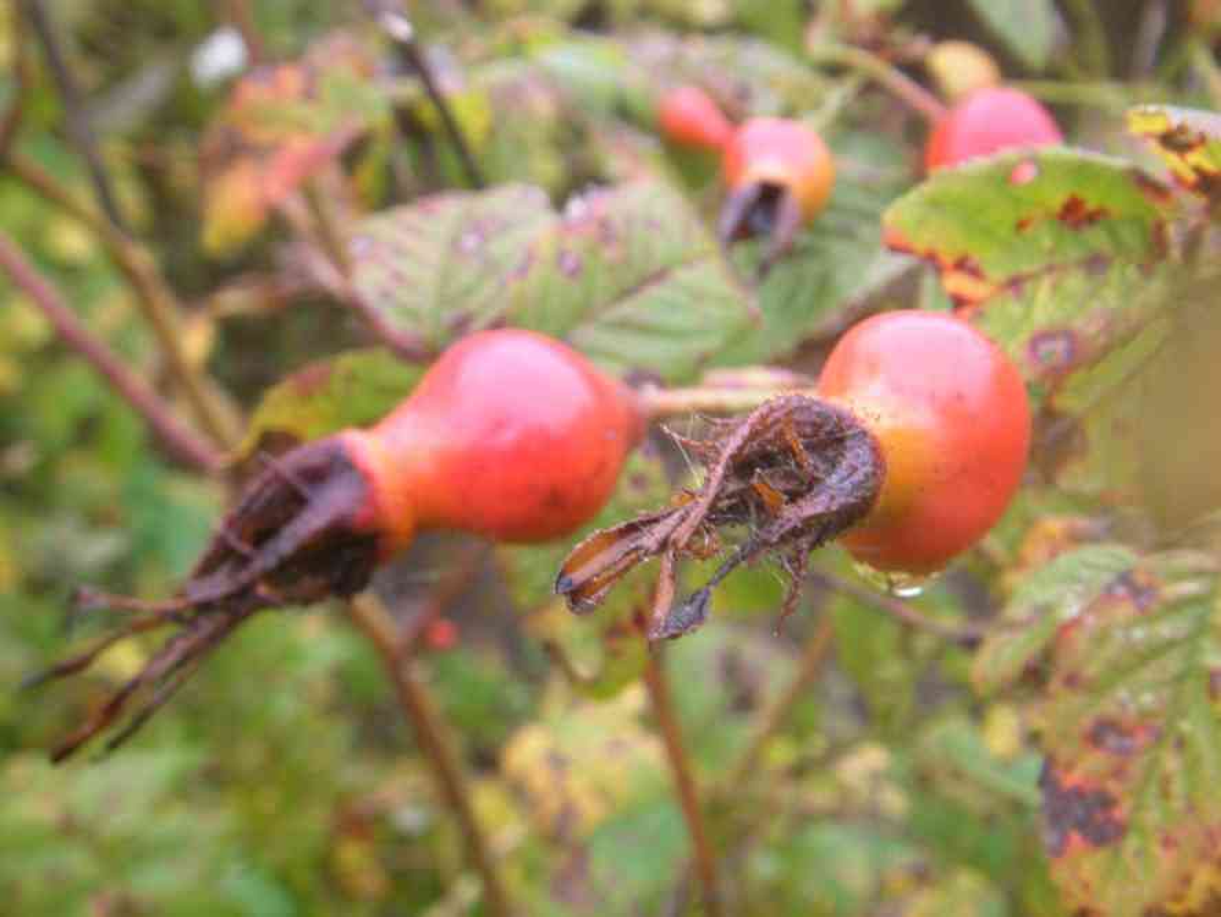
[INFO] distance camera to the curled dried sepal at pixel x=239, y=578: 0.141 m.
[INFO] est. length of the ripe red fruit at pixel x=385, y=491: 0.049 m.
[INFO] true width of the ripe red fruit at pixel x=385, y=491: 0.017 m.
[INFO] the green leaf at pixel x=558, y=272 range from camera: 0.161 m.
[INFO] max dimension of the green leaf at pixel x=558, y=272: 0.035 m.
[INFO] the curled dried sepal at pixel x=239, y=578 measured length: 0.031 m.
